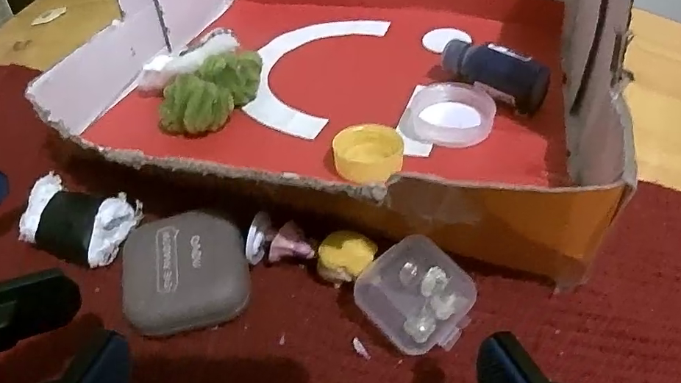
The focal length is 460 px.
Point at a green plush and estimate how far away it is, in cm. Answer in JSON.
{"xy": [195, 106], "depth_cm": 21.4}
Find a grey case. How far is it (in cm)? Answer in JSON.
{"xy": [187, 273], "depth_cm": 15.5}
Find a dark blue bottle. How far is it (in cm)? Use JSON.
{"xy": [510, 73], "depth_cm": 20.4}
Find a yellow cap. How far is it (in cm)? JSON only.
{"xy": [368, 153], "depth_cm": 19.7}
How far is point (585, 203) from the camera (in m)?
0.11
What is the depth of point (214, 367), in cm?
14.9
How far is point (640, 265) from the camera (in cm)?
14.7
